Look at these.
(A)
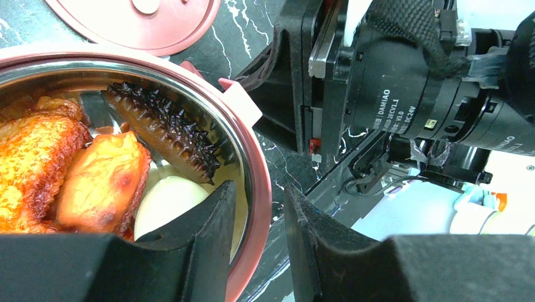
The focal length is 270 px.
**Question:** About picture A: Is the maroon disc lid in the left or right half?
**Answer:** Left

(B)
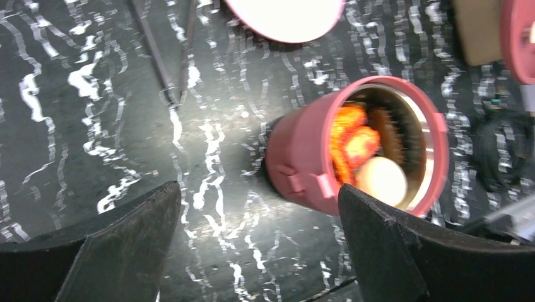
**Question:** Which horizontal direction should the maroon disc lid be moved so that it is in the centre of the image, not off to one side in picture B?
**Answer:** Left

